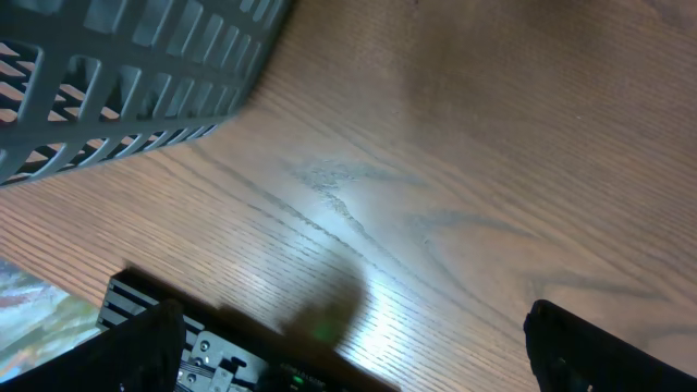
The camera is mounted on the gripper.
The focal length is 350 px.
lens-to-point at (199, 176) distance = 12.7 in
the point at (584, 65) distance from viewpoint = 10.6 in
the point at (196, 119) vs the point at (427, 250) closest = the point at (196, 119)
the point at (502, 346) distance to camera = 12.4 in
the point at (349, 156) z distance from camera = 12.0 in
